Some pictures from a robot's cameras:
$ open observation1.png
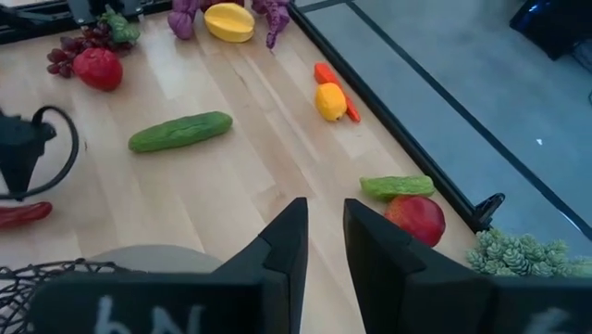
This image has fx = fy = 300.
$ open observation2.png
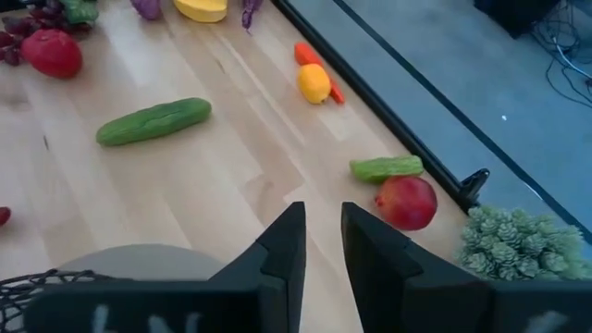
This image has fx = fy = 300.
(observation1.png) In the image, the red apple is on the right.
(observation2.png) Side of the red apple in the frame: right.
